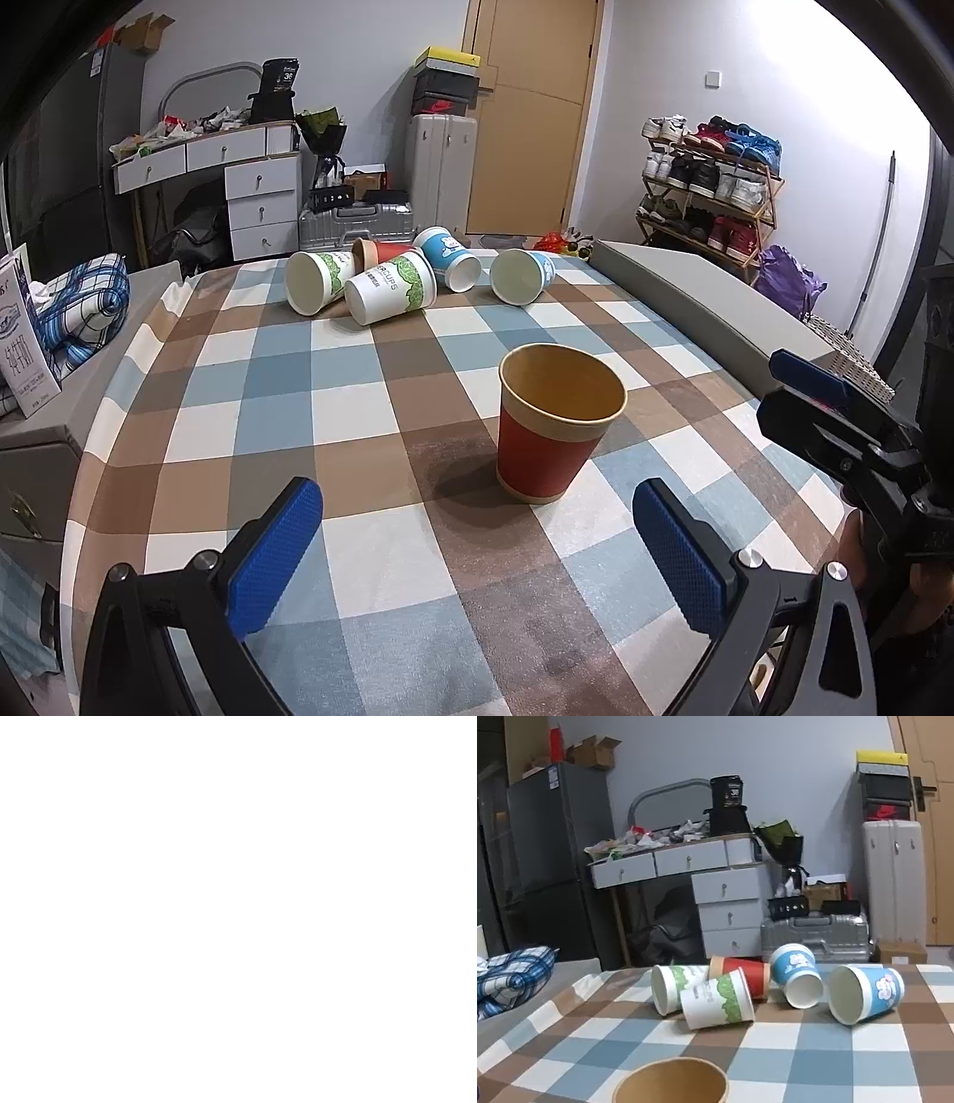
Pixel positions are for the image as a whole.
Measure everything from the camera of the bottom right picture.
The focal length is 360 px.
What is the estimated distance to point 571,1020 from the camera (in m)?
0.520

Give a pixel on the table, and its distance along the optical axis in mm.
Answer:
(729, 1047), 384 mm

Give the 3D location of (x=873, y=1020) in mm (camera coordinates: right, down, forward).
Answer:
(195, 126, 398)

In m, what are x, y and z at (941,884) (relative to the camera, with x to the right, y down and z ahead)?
(1.323, -0.227, 1.861)

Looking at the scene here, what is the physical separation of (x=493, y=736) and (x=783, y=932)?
2538mm

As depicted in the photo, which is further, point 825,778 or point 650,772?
point 650,772

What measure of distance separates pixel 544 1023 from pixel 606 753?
226.1 cm

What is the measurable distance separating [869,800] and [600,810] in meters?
1.645

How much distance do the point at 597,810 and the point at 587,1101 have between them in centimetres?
224.0

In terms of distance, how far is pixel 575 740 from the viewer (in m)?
2.420

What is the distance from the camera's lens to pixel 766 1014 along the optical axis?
0.454 m

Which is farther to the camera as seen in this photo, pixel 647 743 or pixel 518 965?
pixel 647 743

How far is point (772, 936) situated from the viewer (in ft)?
5.075

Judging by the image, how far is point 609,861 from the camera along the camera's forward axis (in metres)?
1.970

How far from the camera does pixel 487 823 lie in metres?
2.310

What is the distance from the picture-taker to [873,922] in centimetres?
160.0

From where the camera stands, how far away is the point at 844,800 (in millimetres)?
1981
